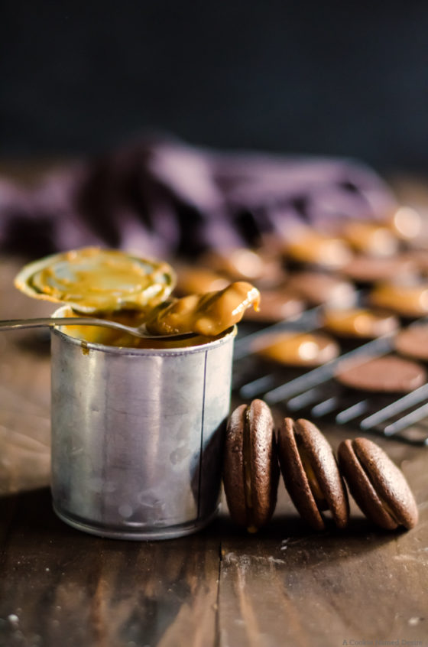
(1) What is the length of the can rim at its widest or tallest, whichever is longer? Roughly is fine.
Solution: 7 centimetres or so.
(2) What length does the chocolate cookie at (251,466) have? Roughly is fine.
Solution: Roughly 5 centimetres.
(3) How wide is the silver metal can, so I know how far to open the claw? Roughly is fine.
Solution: Around 8 centimetres across.
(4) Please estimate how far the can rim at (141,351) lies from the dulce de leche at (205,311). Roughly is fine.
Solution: Close to 4 centimetres.
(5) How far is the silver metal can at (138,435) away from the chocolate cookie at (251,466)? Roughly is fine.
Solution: I'd say 5 centimetres.
